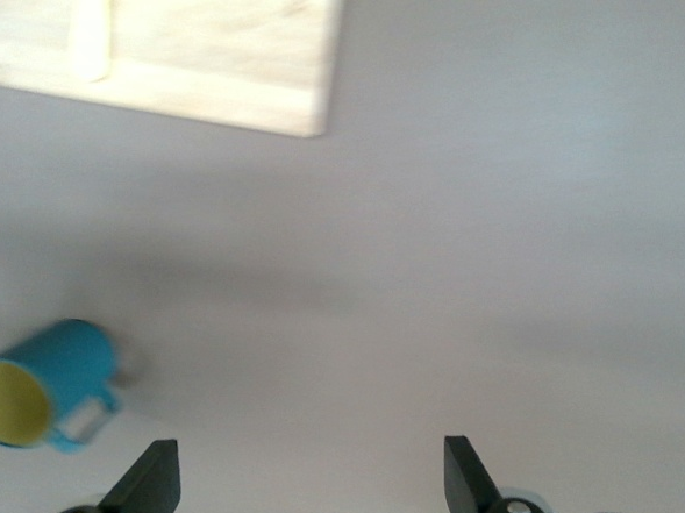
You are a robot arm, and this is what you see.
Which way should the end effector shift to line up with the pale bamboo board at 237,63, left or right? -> left
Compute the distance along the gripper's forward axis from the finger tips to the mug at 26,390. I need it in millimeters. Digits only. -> 226
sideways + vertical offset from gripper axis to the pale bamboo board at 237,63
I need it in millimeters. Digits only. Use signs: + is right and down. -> (-72, -211)
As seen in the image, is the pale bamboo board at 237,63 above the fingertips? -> yes
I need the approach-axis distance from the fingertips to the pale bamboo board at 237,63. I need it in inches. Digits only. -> 8.8
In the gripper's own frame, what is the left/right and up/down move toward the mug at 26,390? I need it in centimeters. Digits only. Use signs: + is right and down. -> (-26.6, 6.3)
